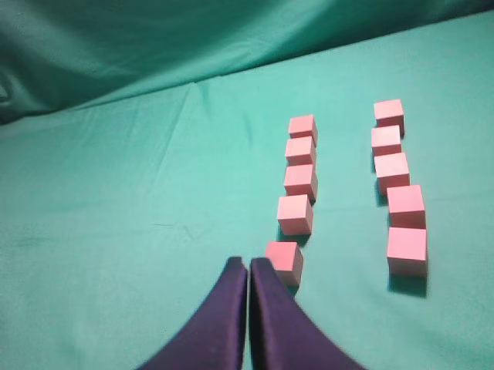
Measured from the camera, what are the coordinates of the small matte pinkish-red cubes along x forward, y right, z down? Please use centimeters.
[38.2, 4.9, 4.4]
